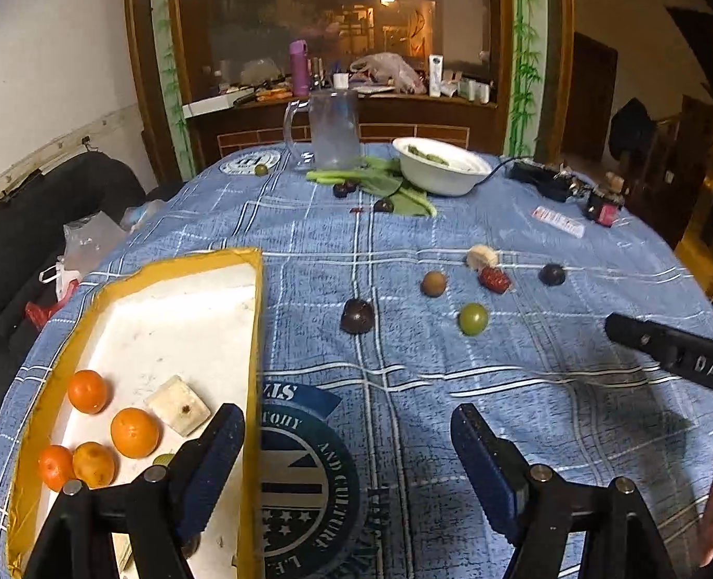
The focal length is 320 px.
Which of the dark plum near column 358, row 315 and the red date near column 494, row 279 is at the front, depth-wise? the dark plum
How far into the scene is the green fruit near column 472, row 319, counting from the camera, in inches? roughly 9.3 in
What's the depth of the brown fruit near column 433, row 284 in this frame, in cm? roughly 26.6 cm
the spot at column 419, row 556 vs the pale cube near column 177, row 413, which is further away the pale cube near column 177, row 413
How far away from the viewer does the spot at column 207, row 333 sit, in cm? roughly 24.4 cm
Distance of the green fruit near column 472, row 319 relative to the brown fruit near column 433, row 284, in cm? roughly 4.8 cm
